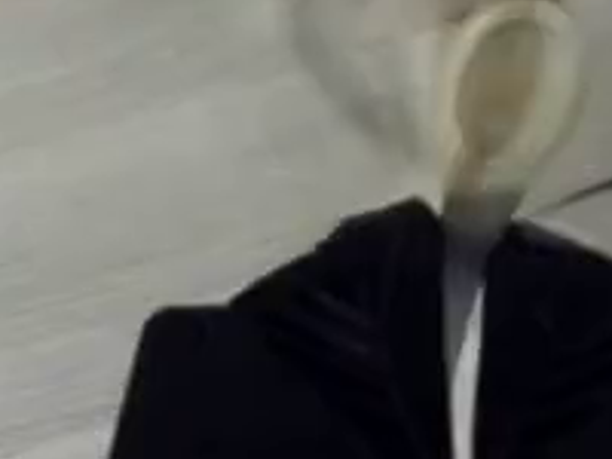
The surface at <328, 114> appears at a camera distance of 12.9in.
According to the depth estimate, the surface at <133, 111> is 13.2in from the camera.
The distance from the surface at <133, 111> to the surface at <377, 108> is 2.8in.
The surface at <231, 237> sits 13.6in from the camera.
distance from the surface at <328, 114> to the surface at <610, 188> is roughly 3.4in
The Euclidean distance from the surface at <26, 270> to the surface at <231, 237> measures 2.5in.
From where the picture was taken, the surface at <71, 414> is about 14.7in away.
